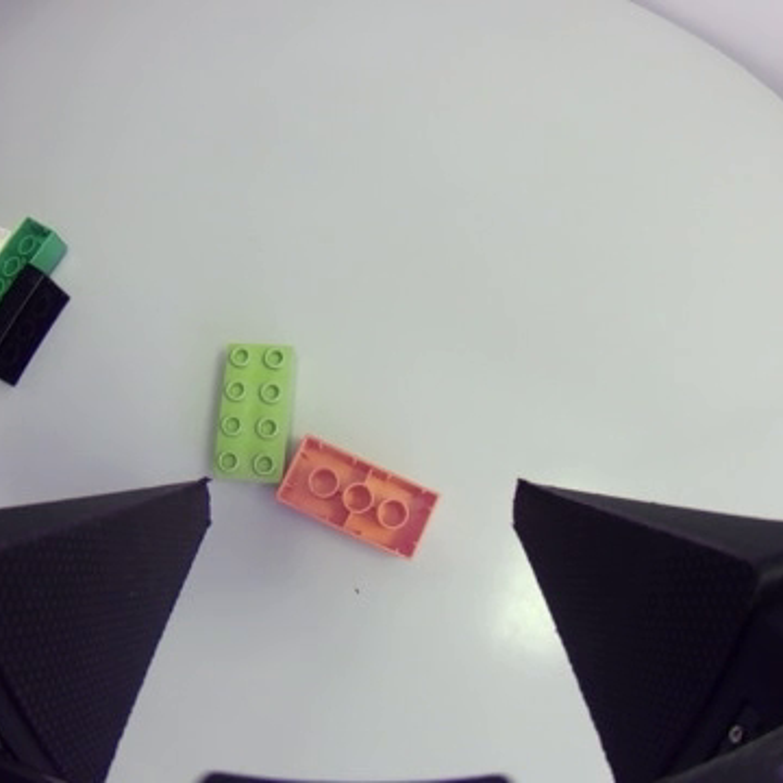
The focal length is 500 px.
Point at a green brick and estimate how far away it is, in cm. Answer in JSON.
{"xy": [259, 368], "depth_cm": 22.0}
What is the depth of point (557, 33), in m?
0.346
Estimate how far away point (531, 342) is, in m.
0.249
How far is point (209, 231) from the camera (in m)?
0.264
